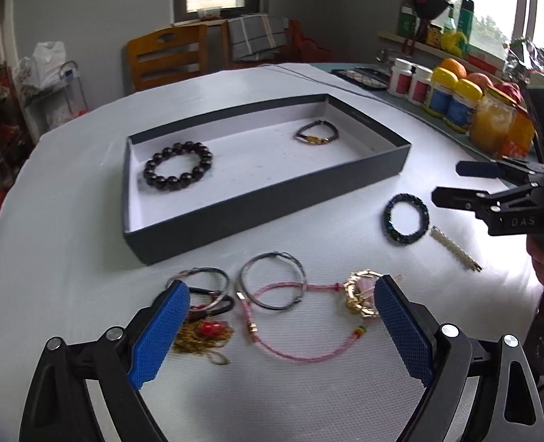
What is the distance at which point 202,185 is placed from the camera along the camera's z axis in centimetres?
24.4

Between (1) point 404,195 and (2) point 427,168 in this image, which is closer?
(1) point 404,195

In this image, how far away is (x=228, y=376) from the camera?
0.129m

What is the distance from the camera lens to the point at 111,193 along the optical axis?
0.244 metres

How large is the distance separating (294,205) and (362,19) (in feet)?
4.045

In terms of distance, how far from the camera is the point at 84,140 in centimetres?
34.9

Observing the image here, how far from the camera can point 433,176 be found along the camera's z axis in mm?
265

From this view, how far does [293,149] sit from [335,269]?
0.542ft

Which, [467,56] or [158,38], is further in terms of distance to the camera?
[158,38]

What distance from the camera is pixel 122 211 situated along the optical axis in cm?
16.6

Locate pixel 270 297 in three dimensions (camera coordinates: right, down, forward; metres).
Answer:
(-0.002, 0.053, 0.168)

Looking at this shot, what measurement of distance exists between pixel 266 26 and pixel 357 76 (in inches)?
30.22

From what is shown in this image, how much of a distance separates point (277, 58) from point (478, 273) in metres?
1.284

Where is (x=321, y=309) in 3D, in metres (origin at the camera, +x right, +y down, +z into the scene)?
(0.033, 0.061, 0.160)

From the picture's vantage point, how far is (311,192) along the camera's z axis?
0.210 metres

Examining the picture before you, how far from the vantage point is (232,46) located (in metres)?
0.968

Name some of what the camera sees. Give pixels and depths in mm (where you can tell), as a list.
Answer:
- pink cord bracelet (303, 330)
- dark grey tray (267, 206): 198 mm
- black bead bracelet (177, 166)
- gold ornament (361, 295): 159 mm
- pearl hair clip (456, 248): 187 mm
- blue bead bracelet (406, 219)

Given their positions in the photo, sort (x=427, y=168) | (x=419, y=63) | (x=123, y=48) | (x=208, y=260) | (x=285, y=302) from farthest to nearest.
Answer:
(x=123, y=48) > (x=419, y=63) > (x=427, y=168) > (x=208, y=260) > (x=285, y=302)
